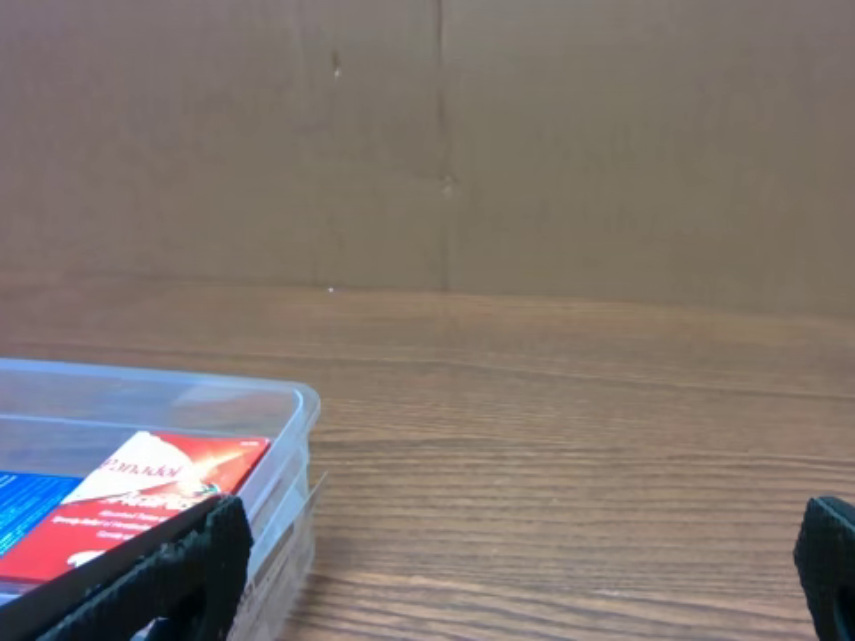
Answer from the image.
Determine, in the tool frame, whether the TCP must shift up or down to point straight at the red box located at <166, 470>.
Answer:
Down.
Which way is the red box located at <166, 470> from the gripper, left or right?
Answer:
Left.
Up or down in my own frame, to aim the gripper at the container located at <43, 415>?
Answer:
Down.
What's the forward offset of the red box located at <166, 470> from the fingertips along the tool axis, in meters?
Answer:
0.135 m.
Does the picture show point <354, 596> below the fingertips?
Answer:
Yes.
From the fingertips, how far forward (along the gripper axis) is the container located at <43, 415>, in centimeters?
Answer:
18.3 cm.
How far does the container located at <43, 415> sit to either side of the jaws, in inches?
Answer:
Left by 10.0 in.
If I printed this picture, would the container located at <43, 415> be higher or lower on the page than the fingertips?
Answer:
Higher.
